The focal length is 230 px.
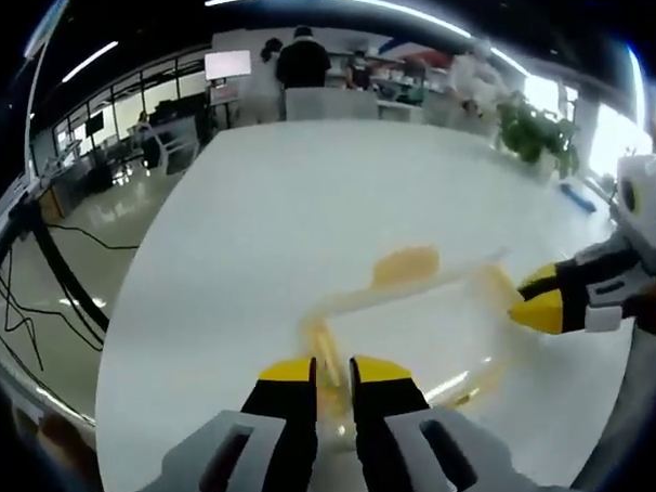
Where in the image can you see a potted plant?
(530, 134)

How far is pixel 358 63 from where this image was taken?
3.278 meters

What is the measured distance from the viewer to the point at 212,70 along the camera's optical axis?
171.3cm

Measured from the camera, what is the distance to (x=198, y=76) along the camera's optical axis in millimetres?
2897

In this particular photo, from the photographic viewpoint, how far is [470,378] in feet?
0.411

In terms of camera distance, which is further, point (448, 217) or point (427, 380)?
point (448, 217)

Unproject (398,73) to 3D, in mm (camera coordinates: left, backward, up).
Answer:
(-1337, -3320, 3307)

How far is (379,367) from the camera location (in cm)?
8.7

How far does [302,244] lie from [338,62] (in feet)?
15.085

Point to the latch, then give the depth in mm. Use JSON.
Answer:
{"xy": [323, 340], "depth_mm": 162}

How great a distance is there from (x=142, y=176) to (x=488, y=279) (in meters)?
4.526

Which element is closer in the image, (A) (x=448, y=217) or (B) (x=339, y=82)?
(A) (x=448, y=217)

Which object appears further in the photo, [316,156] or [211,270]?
[316,156]

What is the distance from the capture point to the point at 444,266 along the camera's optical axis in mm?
221

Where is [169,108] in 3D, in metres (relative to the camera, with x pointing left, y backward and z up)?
(2.756, -2.731, 2.379)

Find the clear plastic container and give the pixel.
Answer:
[411, 335]

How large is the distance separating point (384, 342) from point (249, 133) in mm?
909

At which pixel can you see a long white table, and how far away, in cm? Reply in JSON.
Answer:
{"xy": [303, 205], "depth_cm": 32.3}

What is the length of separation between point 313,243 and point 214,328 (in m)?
0.138

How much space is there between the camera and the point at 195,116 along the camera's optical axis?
2.811 meters

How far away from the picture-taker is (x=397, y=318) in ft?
0.575
